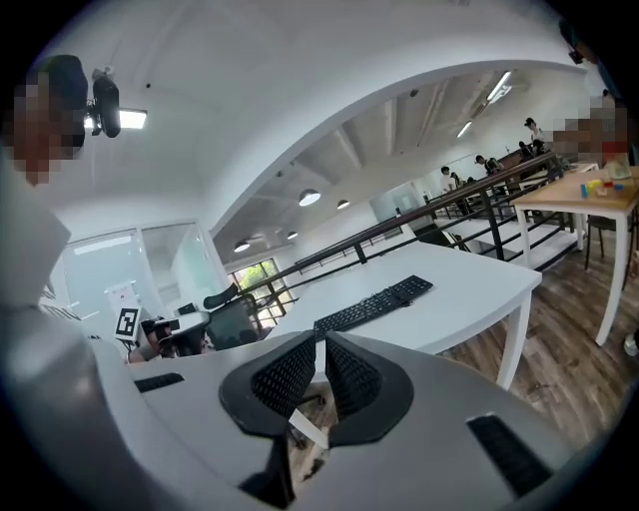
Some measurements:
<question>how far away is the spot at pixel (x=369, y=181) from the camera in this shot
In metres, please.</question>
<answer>5.65 m</answer>
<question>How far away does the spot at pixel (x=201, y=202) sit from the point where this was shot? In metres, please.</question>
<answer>2.07 m</answer>
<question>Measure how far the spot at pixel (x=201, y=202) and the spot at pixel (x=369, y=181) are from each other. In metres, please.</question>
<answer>5.79 m</answer>
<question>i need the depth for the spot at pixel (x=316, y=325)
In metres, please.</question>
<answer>0.56 m</answer>
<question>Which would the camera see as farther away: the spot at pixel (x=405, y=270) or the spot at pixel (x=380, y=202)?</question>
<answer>the spot at pixel (x=380, y=202)</answer>
